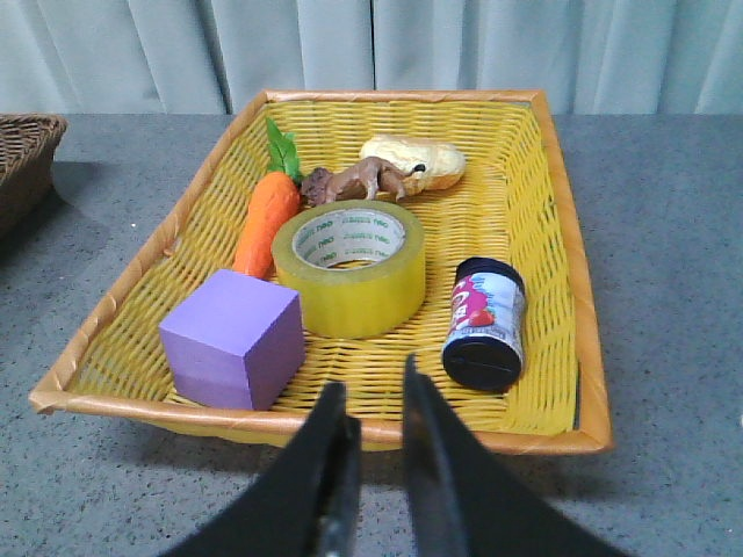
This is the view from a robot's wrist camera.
Does the purple block sit on the left-hand side of the gripper in this picture? Yes
fingertips to the carrot, forward component along the gripper's axis only? Use centimeters. In the pointing direction, the distance still to close between the jaws and the carrot is 37.0 centimetres.
Is the tape less than 10 centimetres from the gripper's fingertips? No
how far in front of the tool tip is the yellow basket near (509, 211), along the approach
Use centimeters. Only counting the approach direction, the yellow basket near (509, 211) is forward of the fingertip plane by 38.9 centimetres.
Operator check: the carrot left or right of TCP? From the hand's current position, the carrot is to the left.
Give the lateral move that would center the gripper on the yellow basket near (509, 211). Use centimeters. The left-right offset of the yellow basket near (509, 211) with respect to the end effector is 11.8 centimetres to the right.
